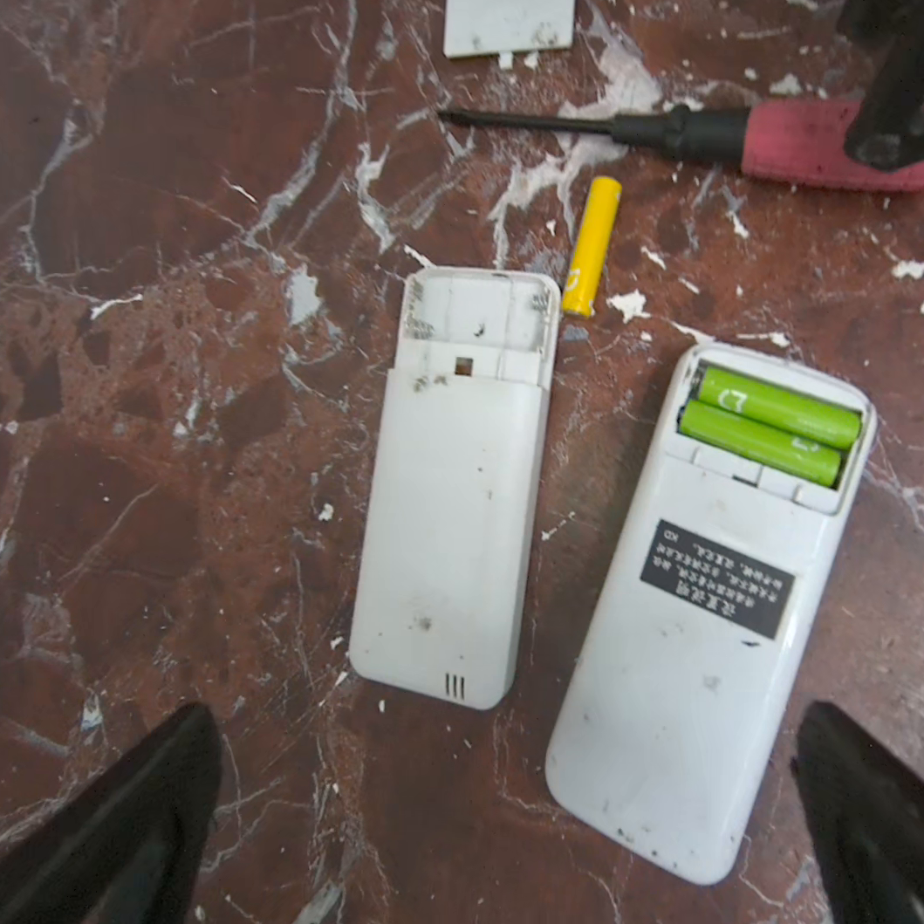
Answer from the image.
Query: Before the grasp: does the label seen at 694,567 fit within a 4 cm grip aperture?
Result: Yes.
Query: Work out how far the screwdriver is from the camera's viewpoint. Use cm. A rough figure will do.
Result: Around 17 cm.
